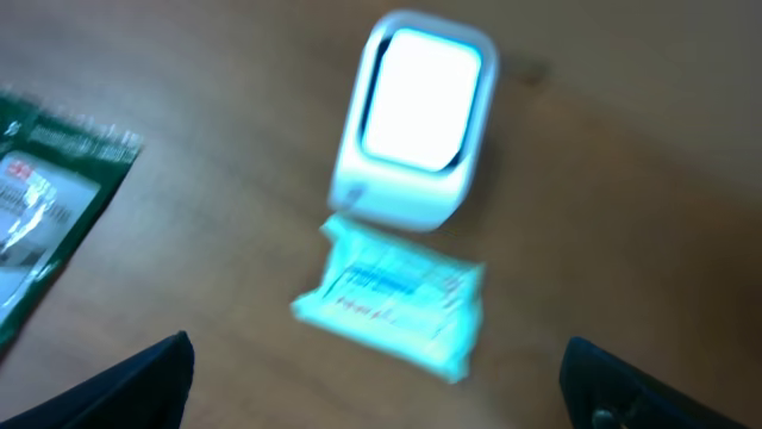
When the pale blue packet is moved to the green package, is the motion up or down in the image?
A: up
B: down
A
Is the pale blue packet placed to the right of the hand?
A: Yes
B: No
A
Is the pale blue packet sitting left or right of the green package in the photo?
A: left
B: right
B
